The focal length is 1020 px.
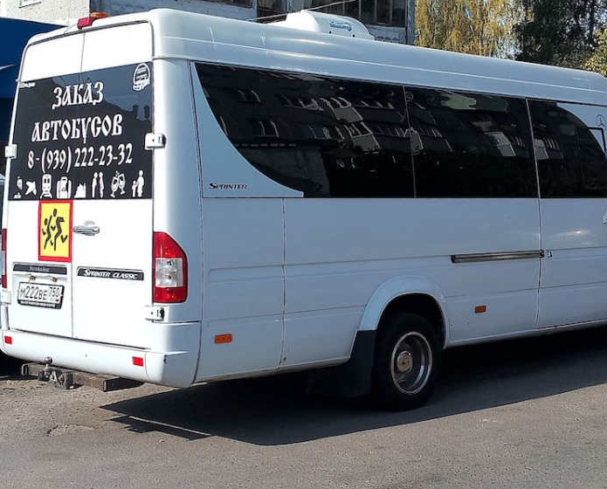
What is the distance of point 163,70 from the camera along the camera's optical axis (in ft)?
21.4

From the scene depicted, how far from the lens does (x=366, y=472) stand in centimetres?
616

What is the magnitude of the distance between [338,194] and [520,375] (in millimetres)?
3015

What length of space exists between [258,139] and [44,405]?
119 inches

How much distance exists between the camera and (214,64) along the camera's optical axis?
22.1 feet

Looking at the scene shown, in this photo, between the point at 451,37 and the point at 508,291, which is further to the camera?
the point at 451,37

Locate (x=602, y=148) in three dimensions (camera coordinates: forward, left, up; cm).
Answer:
(972, -287, 93)

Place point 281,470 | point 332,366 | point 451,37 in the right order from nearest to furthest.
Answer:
point 281,470 → point 332,366 → point 451,37

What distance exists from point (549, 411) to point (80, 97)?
13.7ft

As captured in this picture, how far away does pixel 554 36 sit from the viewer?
4173 centimetres

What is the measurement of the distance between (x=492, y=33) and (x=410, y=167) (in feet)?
124

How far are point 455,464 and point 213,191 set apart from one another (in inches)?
89.5

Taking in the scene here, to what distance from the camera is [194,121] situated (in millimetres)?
6538

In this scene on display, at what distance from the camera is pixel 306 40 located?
740 centimetres

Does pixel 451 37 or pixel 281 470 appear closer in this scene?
pixel 281 470

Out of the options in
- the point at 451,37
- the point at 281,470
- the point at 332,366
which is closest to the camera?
the point at 281,470

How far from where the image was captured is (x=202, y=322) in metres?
6.52

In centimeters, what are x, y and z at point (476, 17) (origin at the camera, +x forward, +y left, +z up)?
(4434, -763, 1002)

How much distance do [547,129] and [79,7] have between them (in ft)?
66.3

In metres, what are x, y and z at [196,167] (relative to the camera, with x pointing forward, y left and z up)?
(6.51, 0.68, 0.49)

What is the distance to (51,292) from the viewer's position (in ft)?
23.9

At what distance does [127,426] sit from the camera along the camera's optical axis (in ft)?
24.7

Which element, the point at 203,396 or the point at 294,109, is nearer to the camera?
the point at 294,109
